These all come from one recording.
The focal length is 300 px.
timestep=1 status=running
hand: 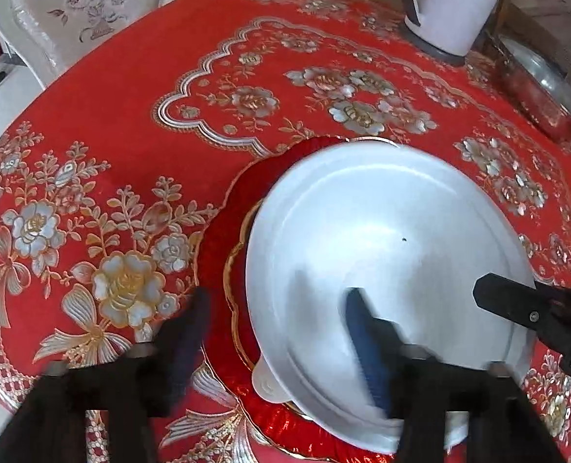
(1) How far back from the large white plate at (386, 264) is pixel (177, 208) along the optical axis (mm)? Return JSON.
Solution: {"estimate_mm": 31}
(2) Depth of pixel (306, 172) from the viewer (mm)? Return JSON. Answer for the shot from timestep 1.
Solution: {"estimate_mm": 137}
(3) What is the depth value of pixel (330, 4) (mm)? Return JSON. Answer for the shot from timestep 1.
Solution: {"estimate_mm": 429}
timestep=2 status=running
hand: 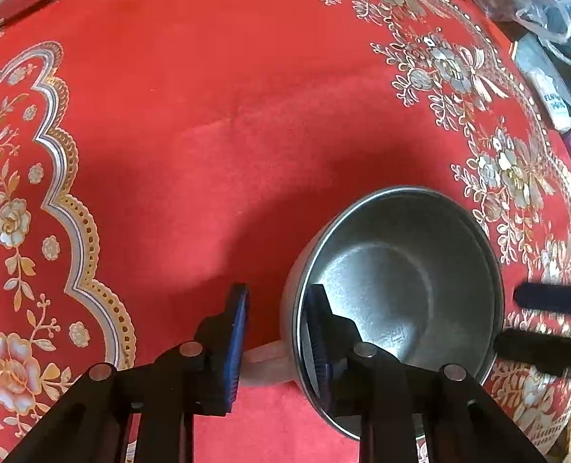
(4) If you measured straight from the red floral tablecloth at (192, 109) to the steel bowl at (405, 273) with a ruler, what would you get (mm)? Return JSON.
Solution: {"estimate_mm": 138}
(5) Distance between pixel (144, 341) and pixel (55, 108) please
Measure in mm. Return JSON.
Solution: {"estimate_mm": 140}
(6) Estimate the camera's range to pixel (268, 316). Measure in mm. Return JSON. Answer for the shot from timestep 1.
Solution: {"estimate_mm": 111}
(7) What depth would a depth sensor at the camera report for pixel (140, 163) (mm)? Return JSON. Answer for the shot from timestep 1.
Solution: {"estimate_mm": 214}
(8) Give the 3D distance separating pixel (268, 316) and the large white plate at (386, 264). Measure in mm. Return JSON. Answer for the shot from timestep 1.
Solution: {"estimate_mm": 90}
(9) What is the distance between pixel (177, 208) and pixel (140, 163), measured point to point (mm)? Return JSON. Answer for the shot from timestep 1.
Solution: {"estimate_mm": 55}
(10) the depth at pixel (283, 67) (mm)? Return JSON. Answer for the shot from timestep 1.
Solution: {"estimate_mm": 298}
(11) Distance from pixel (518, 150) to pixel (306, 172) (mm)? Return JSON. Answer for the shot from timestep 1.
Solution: {"estimate_mm": 382}
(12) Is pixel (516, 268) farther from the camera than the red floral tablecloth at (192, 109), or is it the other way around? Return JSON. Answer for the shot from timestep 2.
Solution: {"estimate": "pixel (516, 268)"}
